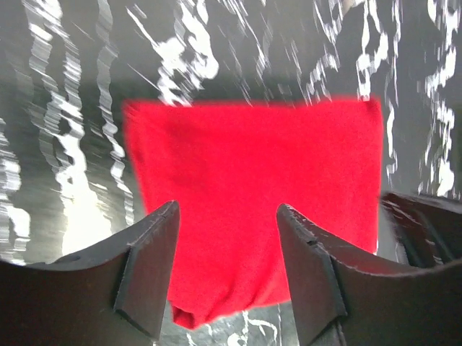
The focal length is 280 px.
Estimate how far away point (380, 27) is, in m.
0.334
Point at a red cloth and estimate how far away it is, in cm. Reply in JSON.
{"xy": [233, 161], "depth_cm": 28.3}
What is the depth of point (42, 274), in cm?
4.2
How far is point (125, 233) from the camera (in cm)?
9.8
